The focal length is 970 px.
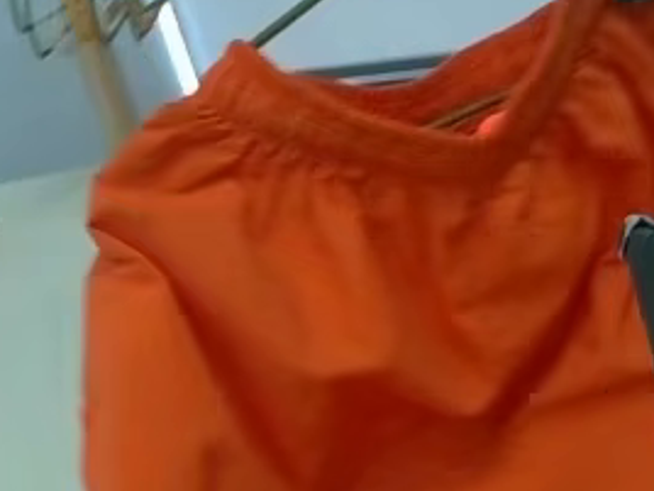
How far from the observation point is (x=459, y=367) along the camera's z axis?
13.50 inches

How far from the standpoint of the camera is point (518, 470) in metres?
0.344

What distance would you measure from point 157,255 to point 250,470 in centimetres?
7.5

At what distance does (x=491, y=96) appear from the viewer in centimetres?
34.0

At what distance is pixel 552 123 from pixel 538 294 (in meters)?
0.059

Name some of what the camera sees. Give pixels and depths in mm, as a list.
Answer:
- shorts (462,345): 345 mm

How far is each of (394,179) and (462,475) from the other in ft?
0.350

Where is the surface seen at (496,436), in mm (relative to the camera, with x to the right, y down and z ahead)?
(58, 67, 352)

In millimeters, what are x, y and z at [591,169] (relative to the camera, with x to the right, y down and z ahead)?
(91, -27, 348)

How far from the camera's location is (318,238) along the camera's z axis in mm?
319

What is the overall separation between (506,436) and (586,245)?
2.85 inches

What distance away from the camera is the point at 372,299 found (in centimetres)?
31.8

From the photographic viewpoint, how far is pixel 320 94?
12.05 inches

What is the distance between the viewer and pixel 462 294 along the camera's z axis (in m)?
0.343

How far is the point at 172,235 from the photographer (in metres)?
0.301
